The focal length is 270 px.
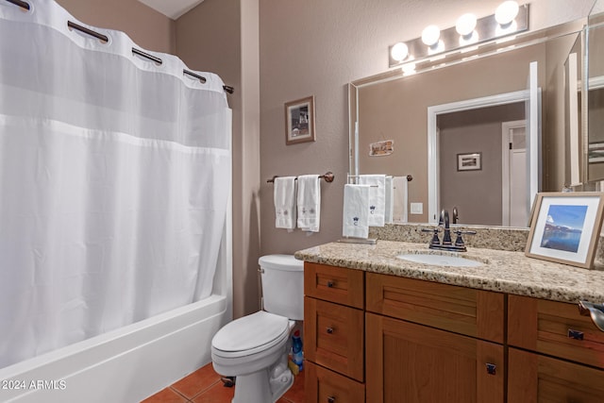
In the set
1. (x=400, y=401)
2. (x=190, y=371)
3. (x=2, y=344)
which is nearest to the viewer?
(x=400, y=401)

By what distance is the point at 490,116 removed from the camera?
129 centimetres

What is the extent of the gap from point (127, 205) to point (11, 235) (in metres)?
0.46

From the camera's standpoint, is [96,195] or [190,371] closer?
[96,195]

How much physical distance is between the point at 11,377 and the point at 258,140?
178 centimetres

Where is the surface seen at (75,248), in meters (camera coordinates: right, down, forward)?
(-1.10, 0.23, 1.33)

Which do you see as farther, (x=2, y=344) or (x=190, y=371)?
(x=190, y=371)

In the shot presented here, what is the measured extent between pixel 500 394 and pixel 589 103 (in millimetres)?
1118

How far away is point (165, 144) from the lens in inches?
65.3

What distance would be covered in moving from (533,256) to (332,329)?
854 mm

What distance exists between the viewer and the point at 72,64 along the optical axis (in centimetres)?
128

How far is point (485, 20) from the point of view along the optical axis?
4.24 ft

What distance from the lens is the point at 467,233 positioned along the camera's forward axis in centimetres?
133

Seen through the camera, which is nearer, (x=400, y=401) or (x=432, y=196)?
(x=400, y=401)

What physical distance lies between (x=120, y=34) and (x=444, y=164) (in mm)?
1785

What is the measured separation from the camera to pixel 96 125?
1.38m

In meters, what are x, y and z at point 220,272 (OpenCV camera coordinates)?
(-0.60, 0.52, 2.02)

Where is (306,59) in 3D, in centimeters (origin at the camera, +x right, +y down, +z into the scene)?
(3, -96, 187)

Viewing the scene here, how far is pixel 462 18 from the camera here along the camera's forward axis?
1.31 m

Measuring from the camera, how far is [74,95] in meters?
1.29

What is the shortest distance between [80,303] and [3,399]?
0.40 metres

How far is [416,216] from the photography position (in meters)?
1.49

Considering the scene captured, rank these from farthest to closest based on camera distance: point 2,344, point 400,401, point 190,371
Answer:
point 190,371 > point 2,344 > point 400,401
